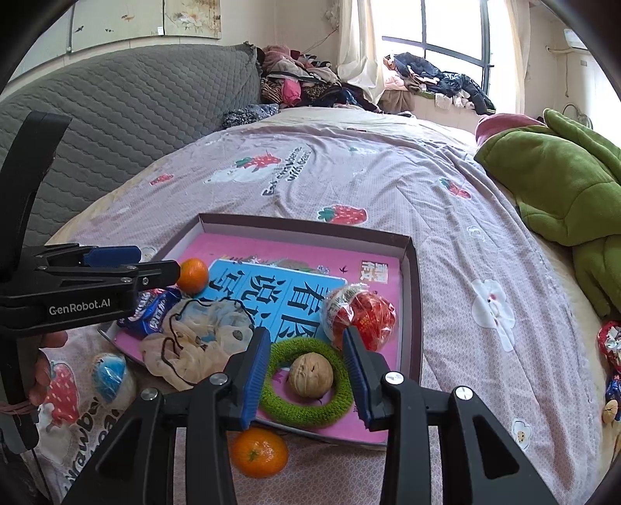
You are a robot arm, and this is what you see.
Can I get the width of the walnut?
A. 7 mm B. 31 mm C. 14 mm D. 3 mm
B
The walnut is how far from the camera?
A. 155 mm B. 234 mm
A
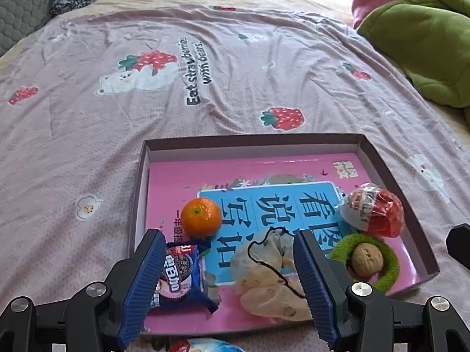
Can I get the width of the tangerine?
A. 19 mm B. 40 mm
B
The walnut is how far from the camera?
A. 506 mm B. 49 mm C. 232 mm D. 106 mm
C
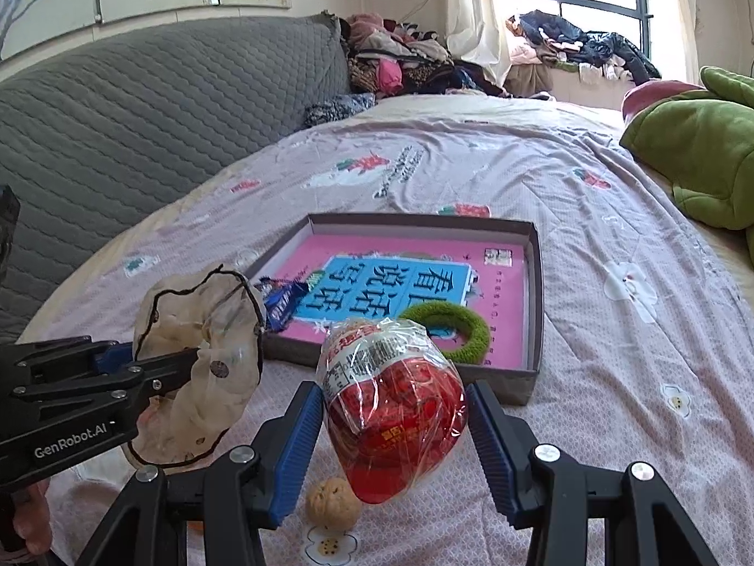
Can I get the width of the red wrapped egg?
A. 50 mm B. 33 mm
A
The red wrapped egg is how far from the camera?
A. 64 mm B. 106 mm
B
